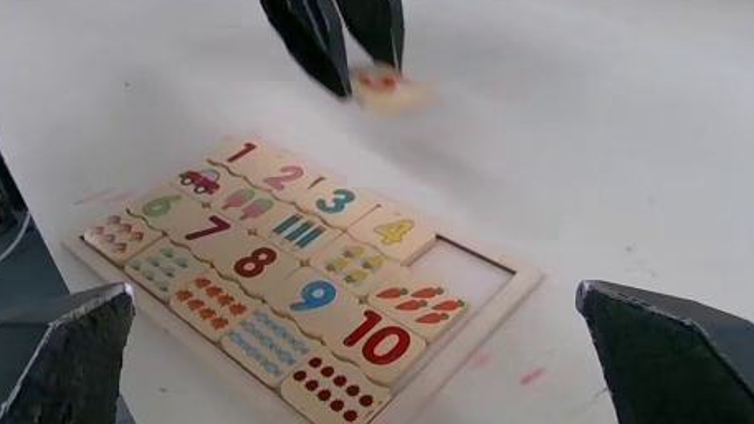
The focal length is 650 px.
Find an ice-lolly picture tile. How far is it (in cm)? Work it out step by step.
Location: (164, 267)
Endpoints: (142, 284), (188, 250)
Span in the image = √((188 − 142)² + (284 − 250)²) = 57 px
Real span ≈ 2.7 cm
Depth = focal length × real span ÷ span in the image = 650 × 2.7 ÷ 57 = 30.8 cm
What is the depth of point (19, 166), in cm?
39.8
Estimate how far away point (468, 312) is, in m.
0.268
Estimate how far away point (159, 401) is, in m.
0.255
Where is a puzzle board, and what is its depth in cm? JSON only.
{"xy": [318, 292], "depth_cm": 28.3}
